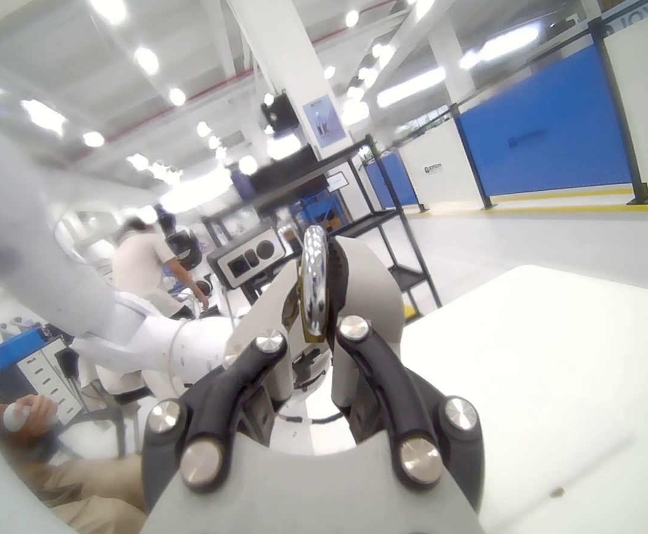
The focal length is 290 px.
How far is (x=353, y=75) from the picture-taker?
5.38m

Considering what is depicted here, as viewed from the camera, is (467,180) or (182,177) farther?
(182,177)

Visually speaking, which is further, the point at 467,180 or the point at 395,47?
the point at 395,47

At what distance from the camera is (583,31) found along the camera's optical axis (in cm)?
159.9

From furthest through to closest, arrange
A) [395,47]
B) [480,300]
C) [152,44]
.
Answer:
[395,47] → [152,44] → [480,300]

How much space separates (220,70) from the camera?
4452mm

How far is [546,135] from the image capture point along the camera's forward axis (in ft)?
7.14

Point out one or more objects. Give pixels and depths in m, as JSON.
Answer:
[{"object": "chrome shackle", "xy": [314, 274], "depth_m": 0.112}]

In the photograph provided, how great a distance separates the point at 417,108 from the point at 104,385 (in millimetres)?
6108

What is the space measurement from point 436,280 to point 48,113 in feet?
16.99

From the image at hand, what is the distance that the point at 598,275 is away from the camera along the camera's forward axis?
55.91 inches

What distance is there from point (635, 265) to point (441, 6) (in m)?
5.00

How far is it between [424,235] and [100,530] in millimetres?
3591

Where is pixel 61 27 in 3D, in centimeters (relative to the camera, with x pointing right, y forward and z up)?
(-270.6, 265.4, 246.0)

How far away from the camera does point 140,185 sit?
556.9 cm

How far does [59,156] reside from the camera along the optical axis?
169.32 inches

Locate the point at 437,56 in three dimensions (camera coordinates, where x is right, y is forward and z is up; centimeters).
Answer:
(198.9, 490.0, 369.0)

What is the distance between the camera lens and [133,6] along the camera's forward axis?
2835mm
